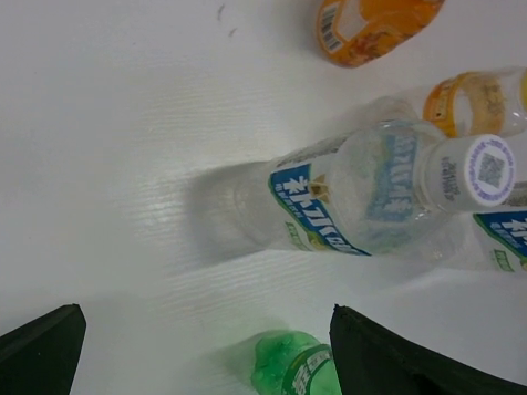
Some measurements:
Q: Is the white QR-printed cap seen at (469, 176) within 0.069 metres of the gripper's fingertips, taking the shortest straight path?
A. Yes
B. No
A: B.
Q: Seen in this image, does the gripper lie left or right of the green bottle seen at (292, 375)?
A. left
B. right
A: A.
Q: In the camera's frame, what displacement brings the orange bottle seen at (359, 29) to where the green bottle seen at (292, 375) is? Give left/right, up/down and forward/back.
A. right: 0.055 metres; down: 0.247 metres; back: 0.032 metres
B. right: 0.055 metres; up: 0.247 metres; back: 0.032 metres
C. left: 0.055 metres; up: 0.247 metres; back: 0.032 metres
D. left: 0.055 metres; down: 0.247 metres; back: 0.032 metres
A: D.
